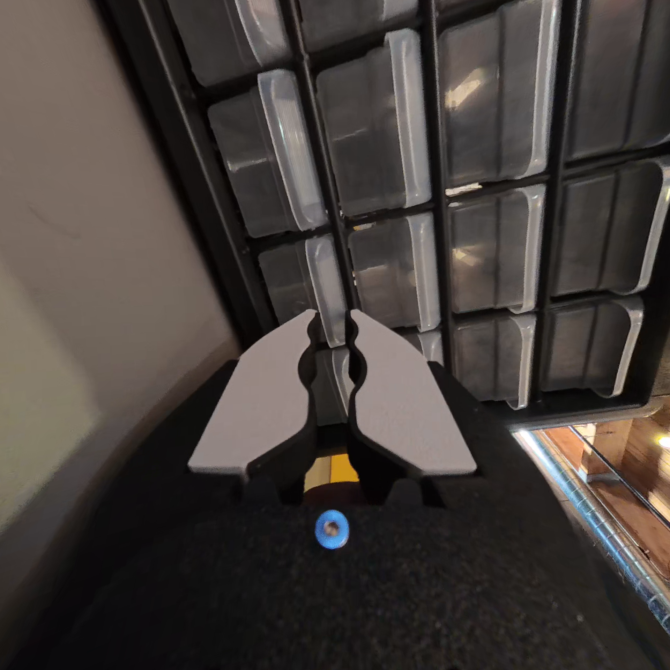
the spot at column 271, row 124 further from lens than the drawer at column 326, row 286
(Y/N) N.
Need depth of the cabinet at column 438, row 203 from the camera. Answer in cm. 12.2 centimeters.
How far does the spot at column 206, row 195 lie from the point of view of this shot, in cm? 11.4 centimeters.
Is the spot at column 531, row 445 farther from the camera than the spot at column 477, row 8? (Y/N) Y.
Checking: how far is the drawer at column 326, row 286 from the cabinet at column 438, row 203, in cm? 6.1 centimeters.
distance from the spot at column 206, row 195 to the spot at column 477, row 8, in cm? 11.7 centimeters.
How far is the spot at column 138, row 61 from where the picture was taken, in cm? 9.7 centimeters.
